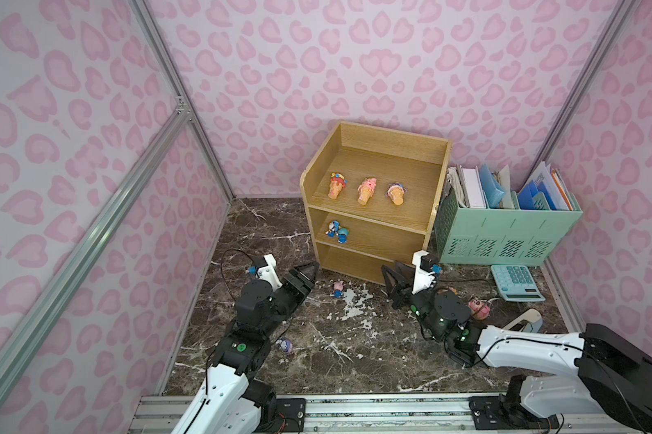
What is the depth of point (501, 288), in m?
0.945
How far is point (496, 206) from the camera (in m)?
0.903
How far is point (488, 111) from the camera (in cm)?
101.3
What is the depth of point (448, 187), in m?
0.909
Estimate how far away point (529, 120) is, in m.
1.031
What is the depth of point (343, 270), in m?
1.001
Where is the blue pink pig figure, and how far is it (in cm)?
(338, 285), 95.5 cm
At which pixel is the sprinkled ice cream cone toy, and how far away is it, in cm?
(338, 182), 77.2 cm
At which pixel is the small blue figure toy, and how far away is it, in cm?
(333, 226), 88.4 cm
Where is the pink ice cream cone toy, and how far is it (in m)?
(365, 190), 0.757 m
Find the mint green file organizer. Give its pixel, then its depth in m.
(465, 235), 0.909 m
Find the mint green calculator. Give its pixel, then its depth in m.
(517, 283), 0.961 m
